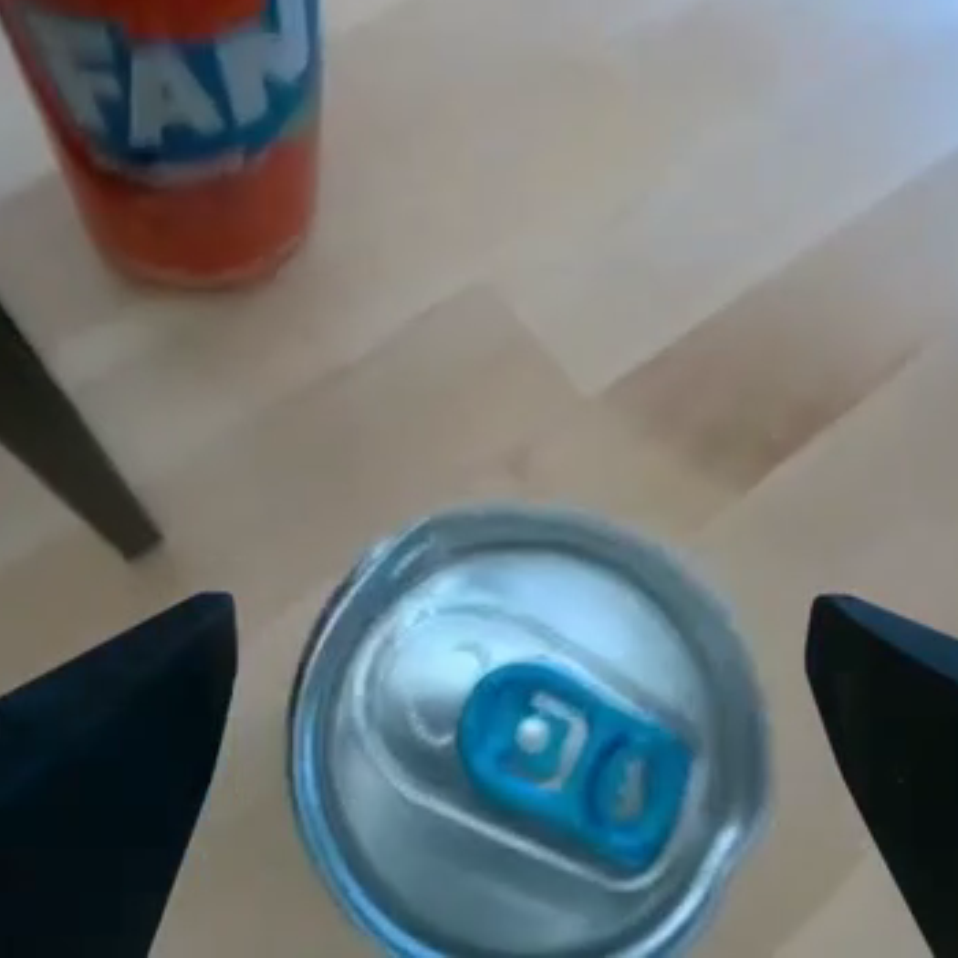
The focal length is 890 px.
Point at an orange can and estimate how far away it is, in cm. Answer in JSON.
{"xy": [171, 56], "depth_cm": 15.7}
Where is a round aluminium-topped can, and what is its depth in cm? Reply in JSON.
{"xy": [529, 748], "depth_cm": 9.2}
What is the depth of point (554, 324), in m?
0.261
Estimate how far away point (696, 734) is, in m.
0.097
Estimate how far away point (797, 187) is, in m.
0.289
